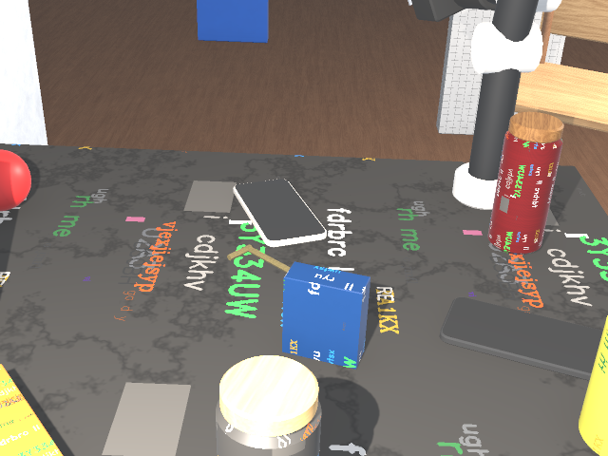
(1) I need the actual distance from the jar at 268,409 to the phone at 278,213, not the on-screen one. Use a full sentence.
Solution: The straight-line distance between the jar at 268,409 and the phone at 278,213 is 50.3 cm.
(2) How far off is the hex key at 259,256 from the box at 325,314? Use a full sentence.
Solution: Going straight from the box at 325,314 to the hex key at 259,256 covers 19.2 cm.
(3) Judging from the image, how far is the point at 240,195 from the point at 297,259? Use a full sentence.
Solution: The direct distance between the point at 240,195 and the point at 297,259 works out to 15.4 cm.
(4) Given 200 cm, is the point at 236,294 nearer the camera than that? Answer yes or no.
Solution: Yes
